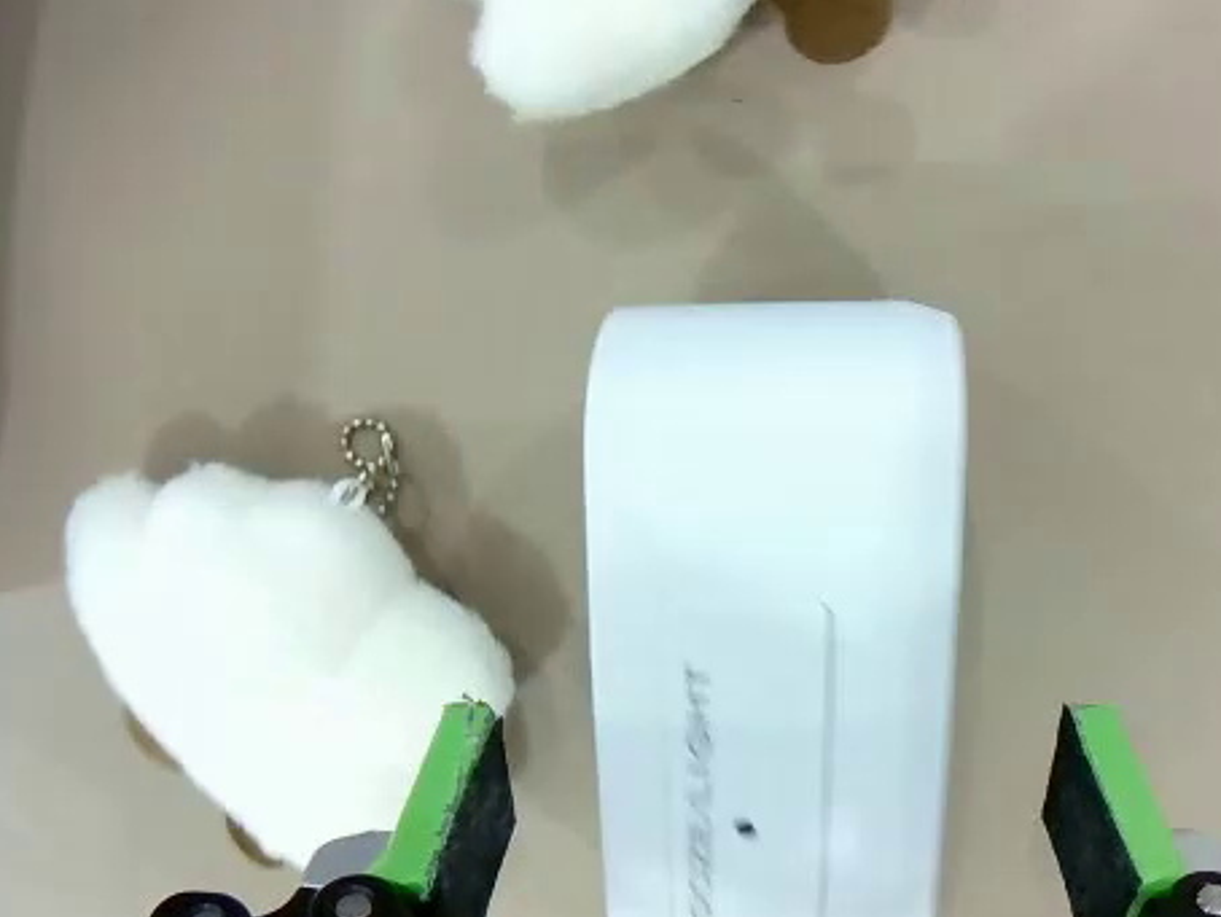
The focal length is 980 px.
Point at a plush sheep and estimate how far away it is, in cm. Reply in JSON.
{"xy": [272, 638], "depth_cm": 16.4}
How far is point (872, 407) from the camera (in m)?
0.117
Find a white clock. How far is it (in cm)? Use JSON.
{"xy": [775, 627], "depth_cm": 12.1}
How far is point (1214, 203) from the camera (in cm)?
17.4
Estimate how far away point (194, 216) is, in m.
0.186
